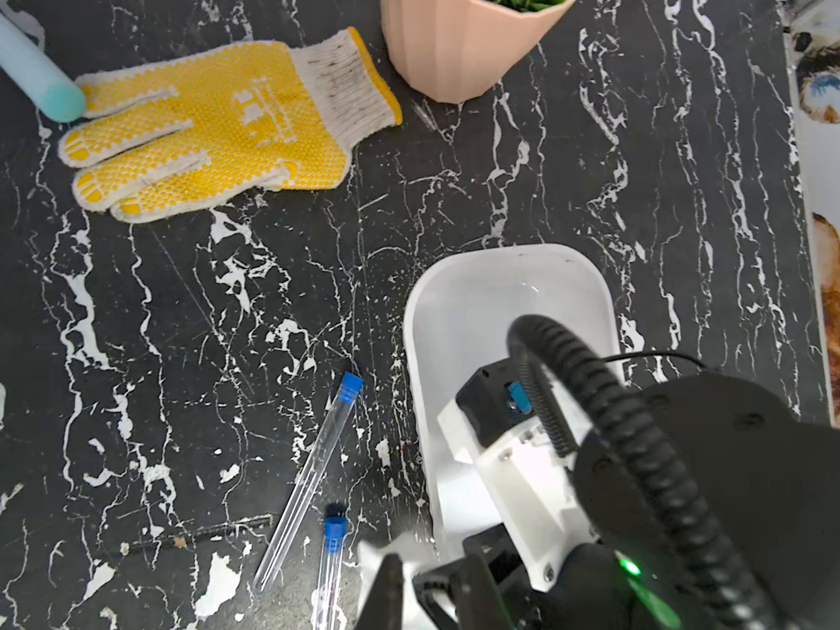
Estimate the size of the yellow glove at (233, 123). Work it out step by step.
Real size ≈ 23.2 cm
Edges: (60, 155), (392, 95)
Size in the image = sqrt((392 - 60)^2 + (155 - 95)^2) = 337 px
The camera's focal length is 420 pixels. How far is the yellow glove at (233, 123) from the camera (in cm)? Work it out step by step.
Depth = focal length * real size / size in the image = 420 * 23.2 / 337 = 28.9 cm
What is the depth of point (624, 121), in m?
0.42
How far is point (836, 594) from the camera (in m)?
0.07
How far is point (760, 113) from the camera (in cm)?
47.1
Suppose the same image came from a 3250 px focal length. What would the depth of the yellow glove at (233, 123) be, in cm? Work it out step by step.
Depth = focal length * real size / size in the image = 3250 * 23.2 / 337 = 223.7 cm
